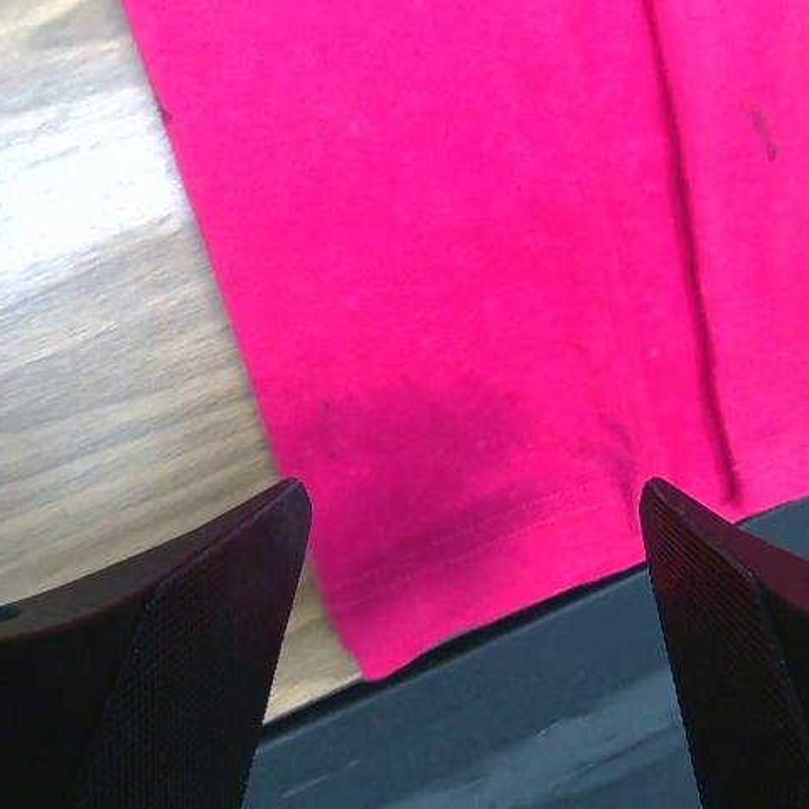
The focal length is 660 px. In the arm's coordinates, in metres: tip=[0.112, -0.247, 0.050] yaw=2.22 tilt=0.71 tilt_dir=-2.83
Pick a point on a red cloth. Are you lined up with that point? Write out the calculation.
Red cloth: at (548, 253)
Where the gripper would land if it went straight down: (438, 453)
Gap right in the image ≈ 0.031 m
Gap up in the image ≈ 0.054 m
Image right, in the arm's axes = (cos(yaw), sin(yaw)) = (cos(2.22), sin(2.22)) = (-0.605, 0.797)
Image up, in the arm's axes = (-sin(yaw), cos(yaw)) = (-0.797, -0.605)
Move = gap right × image right + gap up × image up = 0.031 × (-0.605, 0.797) + 0.054 × (-0.797, -0.605) = (-0.062, -0.008) m
Goal = tip + move = (0.112, -0.247) + (-0.062, -0.008) = (0.050, -0.255) m
Length of the move = √((-0.062)² + (-0.008)²) = 0.063 m
Lined up (within 0.02 m)? 0.063 ≥ 0.02, so no
